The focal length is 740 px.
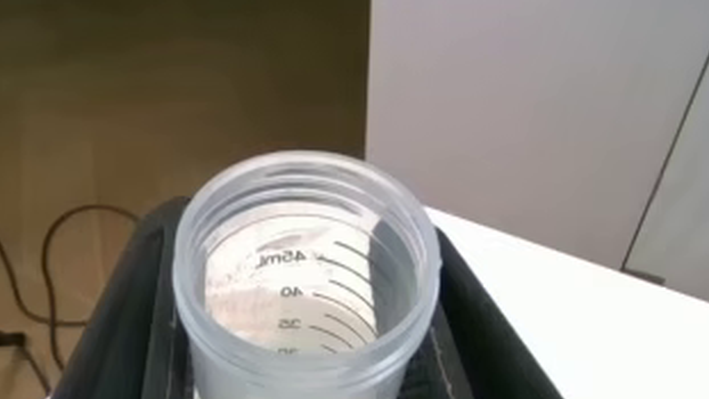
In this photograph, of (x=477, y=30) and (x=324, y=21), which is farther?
(x=324, y=21)

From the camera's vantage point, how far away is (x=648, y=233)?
1.129m

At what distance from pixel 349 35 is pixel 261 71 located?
0.264 m

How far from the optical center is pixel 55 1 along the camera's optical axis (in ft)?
6.887

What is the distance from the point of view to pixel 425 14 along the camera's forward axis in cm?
98.4

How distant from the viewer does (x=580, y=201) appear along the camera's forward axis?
1.109 metres

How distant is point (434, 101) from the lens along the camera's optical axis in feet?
3.468

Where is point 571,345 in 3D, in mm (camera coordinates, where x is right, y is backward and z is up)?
(70, -257, -49)

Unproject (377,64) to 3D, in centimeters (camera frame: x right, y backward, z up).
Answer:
(2.6, -103.6, 18.0)

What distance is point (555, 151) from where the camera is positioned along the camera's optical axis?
3.514ft

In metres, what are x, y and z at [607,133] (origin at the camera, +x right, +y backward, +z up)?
(0.319, -1.039, 0.082)

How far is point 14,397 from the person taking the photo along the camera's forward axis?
1083 millimetres

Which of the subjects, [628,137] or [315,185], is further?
[628,137]

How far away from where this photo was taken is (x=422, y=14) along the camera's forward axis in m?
0.984

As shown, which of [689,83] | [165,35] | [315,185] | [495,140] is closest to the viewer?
[315,185]

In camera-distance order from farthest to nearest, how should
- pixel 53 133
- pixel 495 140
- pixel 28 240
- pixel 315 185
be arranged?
pixel 53 133
pixel 28 240
pixel 495 140
pixel 315 185

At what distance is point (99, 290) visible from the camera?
4.148 ft

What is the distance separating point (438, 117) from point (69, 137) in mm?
920

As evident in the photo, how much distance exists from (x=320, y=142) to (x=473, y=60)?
636 millimetres

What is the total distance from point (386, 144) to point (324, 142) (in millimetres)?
505

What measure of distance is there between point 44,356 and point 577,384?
1102 millimetres

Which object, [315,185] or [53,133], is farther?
[53,133]

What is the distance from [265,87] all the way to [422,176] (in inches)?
28.25
